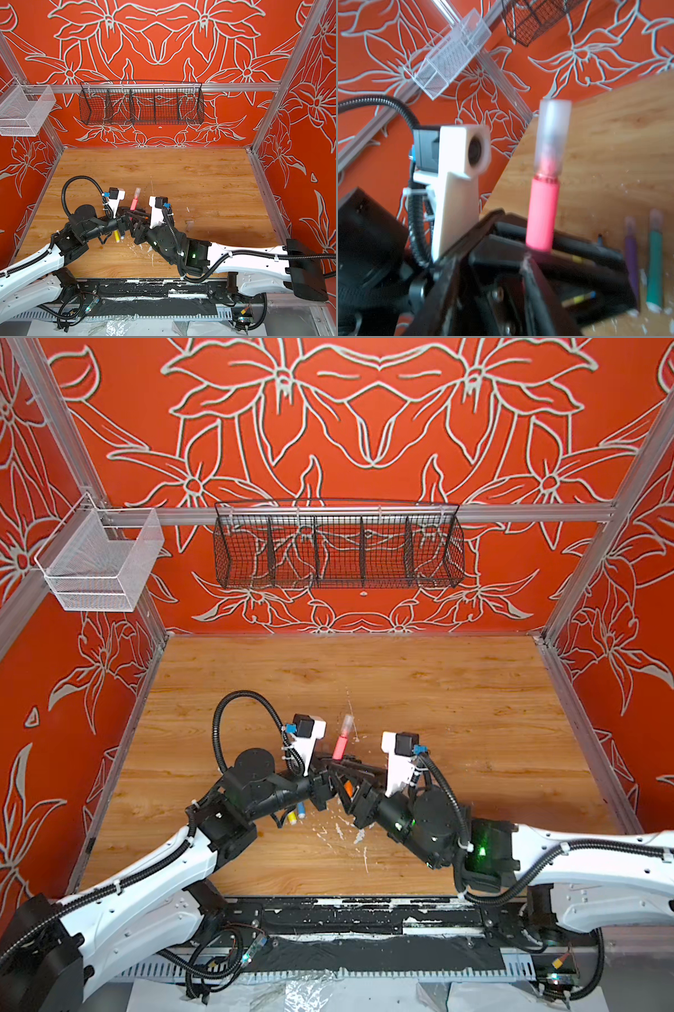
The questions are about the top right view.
On which side, left or right, of the fingers is the teal pen at (654, 268)? Tell me briefly.
Answer: It's right for the teal pen at (654, 268).
How far does the arm still need to advance before the fingertips are even with the teal pen at (654, 268)? Tell me briefly.
Answer: Something like 0.105 m.
